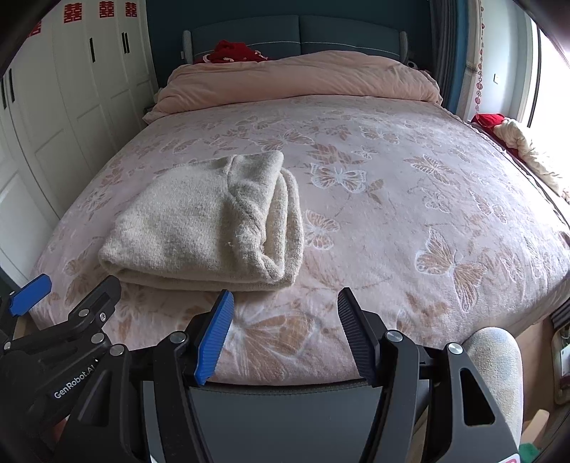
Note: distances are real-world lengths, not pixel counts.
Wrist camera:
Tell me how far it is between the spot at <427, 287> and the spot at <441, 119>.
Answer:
~111.3 centimetres
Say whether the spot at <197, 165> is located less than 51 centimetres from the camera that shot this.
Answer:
Yes
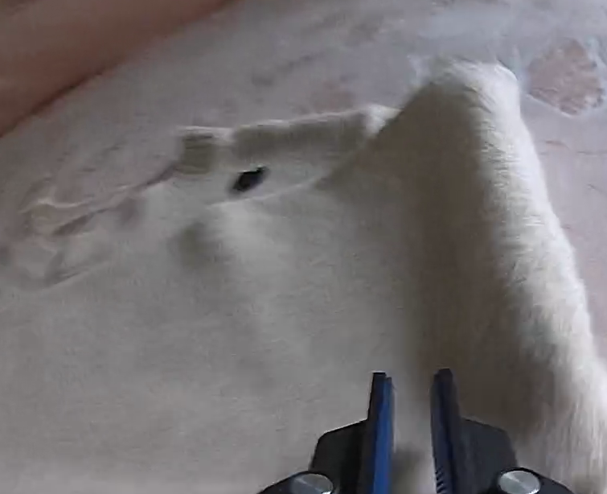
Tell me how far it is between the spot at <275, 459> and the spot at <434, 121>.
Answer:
~13.8 centimetres
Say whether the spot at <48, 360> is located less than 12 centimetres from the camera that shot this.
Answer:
No
